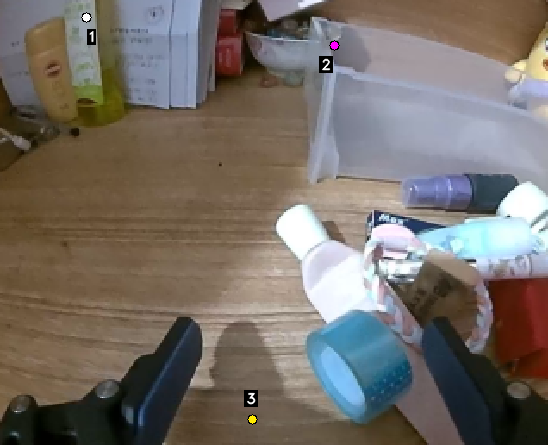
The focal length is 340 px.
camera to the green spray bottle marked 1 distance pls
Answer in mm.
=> It's about 198 mm away.
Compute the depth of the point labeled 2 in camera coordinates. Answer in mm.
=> That's 288 mm.
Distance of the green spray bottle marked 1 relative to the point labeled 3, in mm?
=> My estimate is 290 mm.
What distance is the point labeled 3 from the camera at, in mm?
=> Its depth is about 111 mm.
